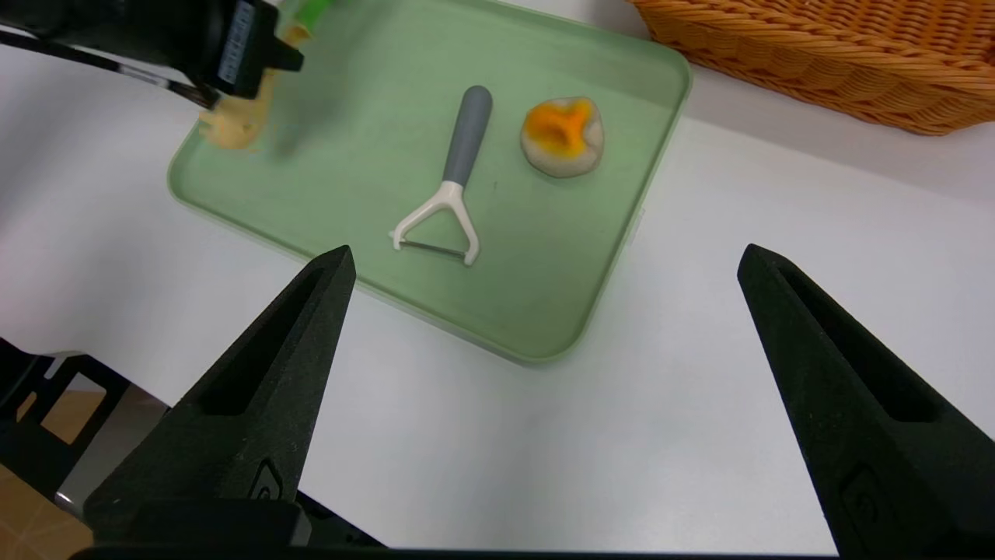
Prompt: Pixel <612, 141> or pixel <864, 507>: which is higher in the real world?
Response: pixel <864, 507>

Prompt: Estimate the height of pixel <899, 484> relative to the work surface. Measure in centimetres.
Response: 26.8

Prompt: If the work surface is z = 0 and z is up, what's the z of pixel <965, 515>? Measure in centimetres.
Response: 27.3

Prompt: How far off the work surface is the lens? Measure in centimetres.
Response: 34.5

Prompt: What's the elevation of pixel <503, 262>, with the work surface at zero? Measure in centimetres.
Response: 0.0

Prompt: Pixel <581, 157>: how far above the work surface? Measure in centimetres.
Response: 3.2

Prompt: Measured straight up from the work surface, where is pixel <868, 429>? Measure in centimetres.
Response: 26.4

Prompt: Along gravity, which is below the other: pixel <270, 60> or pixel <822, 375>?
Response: pixel <270, 60>

